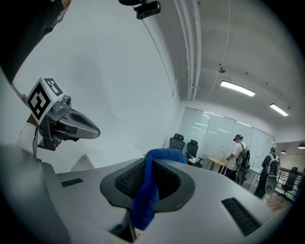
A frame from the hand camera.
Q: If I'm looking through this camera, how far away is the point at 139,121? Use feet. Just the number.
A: 3.0
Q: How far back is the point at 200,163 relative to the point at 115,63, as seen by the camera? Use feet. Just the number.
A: 5.9
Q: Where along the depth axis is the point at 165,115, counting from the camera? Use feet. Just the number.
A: 5.9
